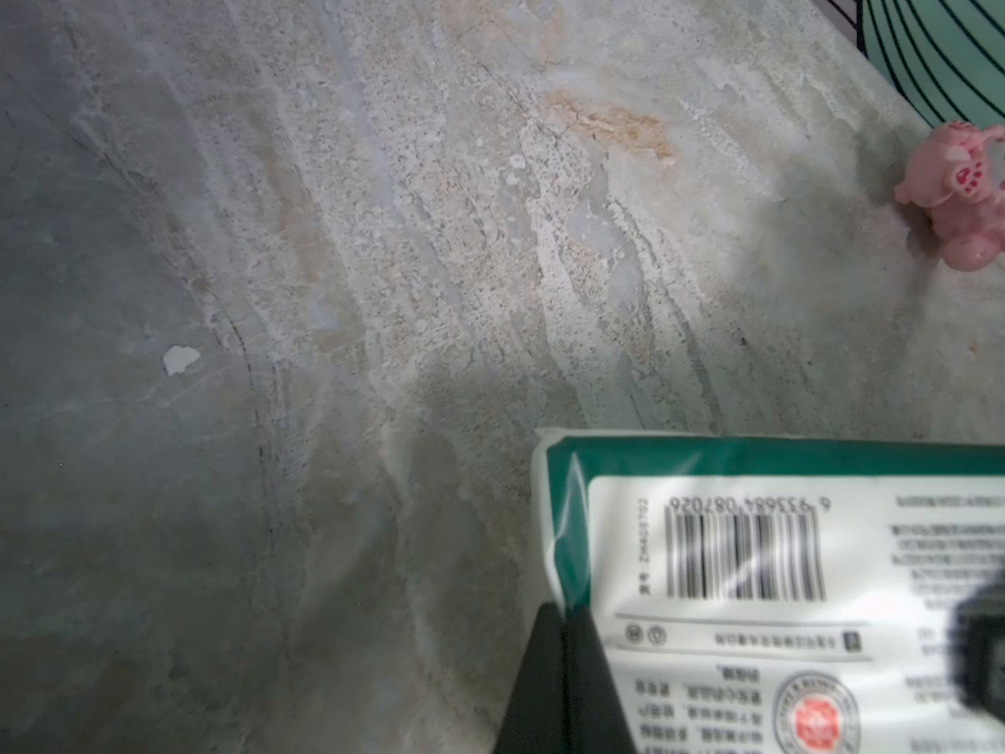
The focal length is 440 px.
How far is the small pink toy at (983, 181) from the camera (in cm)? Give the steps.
True size ≈ 5.5 cm
Edge pixels: (972, 125), (998, 253)
Size in pixels = √((998 - 972)² + (253 - 125)²) = 131 px
Distance from the camera = focal length · true size / size in pixels = 440 · 5.5 / 131 = 18.5 cm
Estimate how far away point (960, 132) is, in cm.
19.4
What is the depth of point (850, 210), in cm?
21.4
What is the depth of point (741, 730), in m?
0.10
